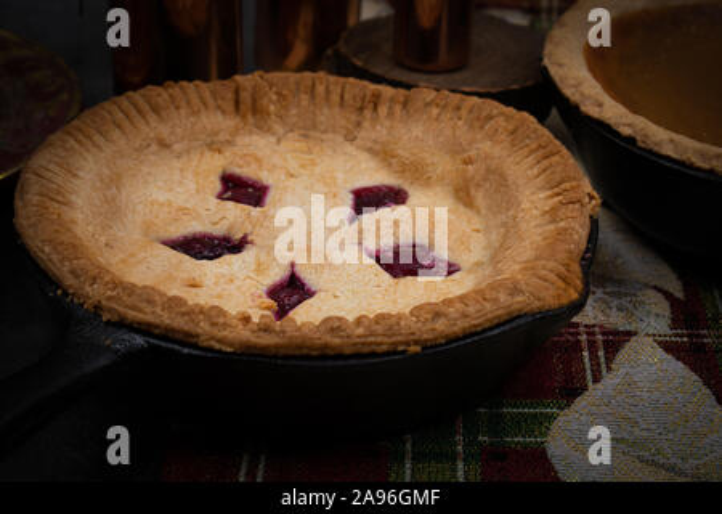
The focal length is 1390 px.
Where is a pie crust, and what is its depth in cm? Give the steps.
Location: (296, 156)
Edge pixels: (16, 204), (594, 214)
Span in the image = √((594 - 16)² + (214 - 204)²) = 578 px
Physical span ≈ 26.3 cm
Depth = focal length · physical span / span in the image = 1390 · 26.3 / 578 = 63.2 cm
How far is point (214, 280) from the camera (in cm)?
59.3
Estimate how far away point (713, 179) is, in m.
0.613
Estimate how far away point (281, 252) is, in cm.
61.6
